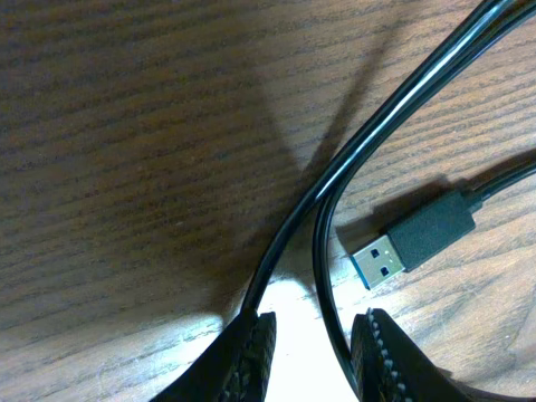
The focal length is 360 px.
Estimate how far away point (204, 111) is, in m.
0.09
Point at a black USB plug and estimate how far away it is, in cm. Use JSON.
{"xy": [431, 228], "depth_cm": 11.1}
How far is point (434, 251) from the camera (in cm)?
11.1
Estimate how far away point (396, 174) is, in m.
0.11
